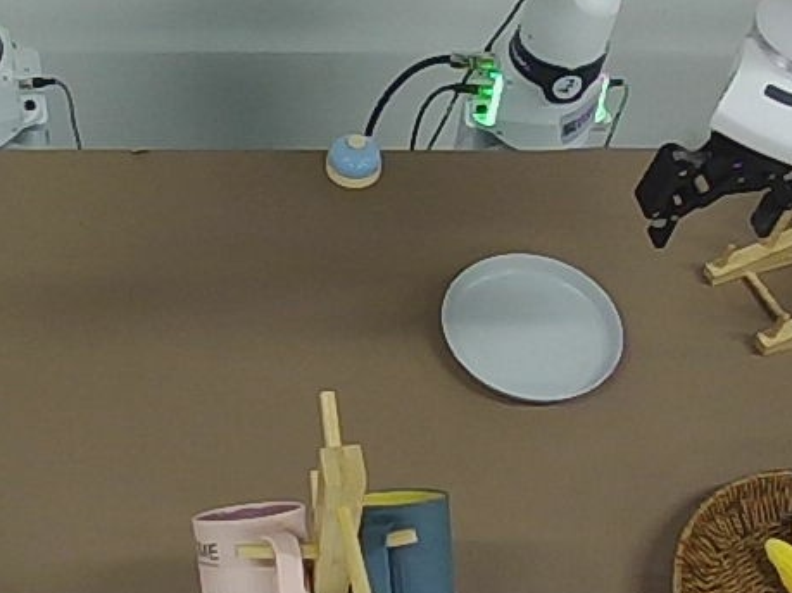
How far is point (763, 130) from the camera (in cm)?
70.4
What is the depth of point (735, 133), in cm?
71.7
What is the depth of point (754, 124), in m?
0.705
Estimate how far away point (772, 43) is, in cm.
71.1
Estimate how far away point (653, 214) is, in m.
0.844
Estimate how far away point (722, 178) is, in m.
0.822
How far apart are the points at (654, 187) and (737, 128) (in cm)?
12.3
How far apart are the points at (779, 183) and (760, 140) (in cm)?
14.3
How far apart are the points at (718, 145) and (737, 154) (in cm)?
1.7
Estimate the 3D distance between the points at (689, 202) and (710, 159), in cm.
4.0
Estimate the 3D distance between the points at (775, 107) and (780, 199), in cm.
17.4
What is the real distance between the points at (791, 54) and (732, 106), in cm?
4.8
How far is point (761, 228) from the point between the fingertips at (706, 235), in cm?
4.5
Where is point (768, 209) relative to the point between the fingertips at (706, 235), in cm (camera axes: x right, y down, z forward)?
4.4, -2.0, -1.9
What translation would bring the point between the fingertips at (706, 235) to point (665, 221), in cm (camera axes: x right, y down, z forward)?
-4.9, -0.8, -3.6
